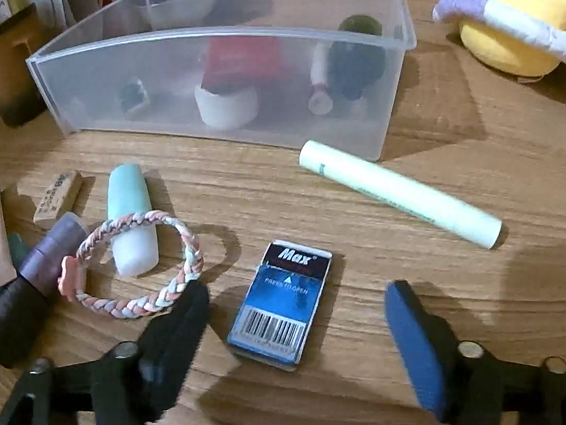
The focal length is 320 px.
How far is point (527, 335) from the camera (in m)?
0.106
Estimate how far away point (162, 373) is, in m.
0.068
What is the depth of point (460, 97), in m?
0.221
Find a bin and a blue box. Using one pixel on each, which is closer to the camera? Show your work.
Bin: pixel (219, 92), depth ≈ 16.2 cm
Blue box: pixel (283, 303), depth ≈ 11.8 cm
Compare the depths: 11.8 < 16.2
Closer: blue box
